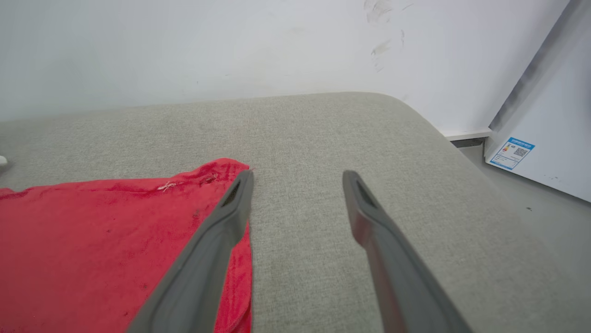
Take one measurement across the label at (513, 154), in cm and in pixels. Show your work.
Actual span ≈ 7.6 cm
Edge pixels: (503, 145), (520, 161)
Apparent span = √((520 − 503)² + (161 − 145)²) = 23 px
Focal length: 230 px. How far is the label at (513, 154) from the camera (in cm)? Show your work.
Distance = focal length × actual span / apparent span = 230 × 7.6 / 23 = 76.0 cm
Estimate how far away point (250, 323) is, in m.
0.147
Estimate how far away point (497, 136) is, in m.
0.755
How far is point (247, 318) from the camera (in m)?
0.147
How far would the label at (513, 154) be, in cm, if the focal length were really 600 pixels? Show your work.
Distance = focal length × actual span / apparent span = 600 × 7.6 / 23 = 198.3 cm
